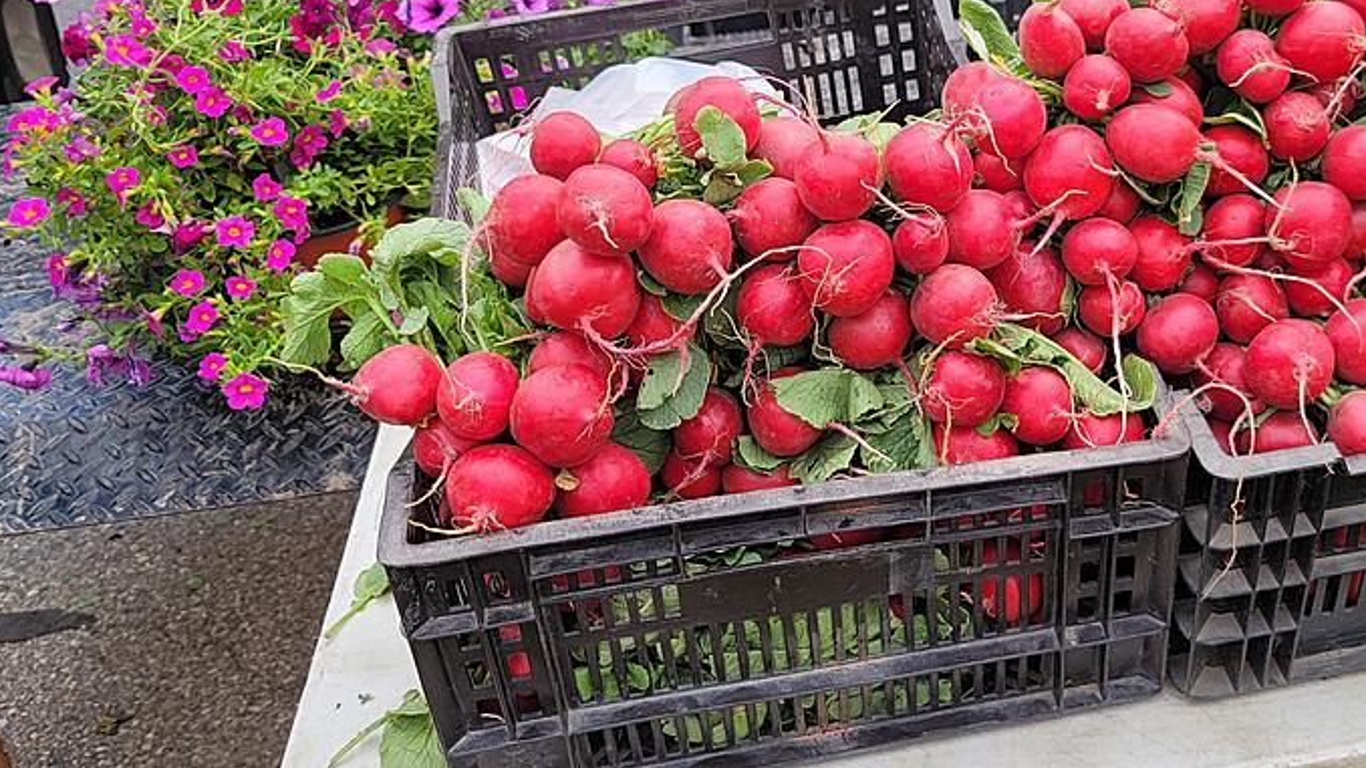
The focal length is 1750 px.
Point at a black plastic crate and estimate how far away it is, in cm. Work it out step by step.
Position in the image: (784, 621)
Endpoints: (422, 676), (1171, 561)
Size in the image = sqrt((1171 - 422)^2 + (676 - 561)^2) = 758 px
Real size ≈ 40.0 cm
Depth = focal length * real size / size in the image = 1750 * 40.0 / 758 = 92.3 cm
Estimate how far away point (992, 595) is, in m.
0.951
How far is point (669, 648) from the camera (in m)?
0.921
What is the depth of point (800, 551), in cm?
92.0
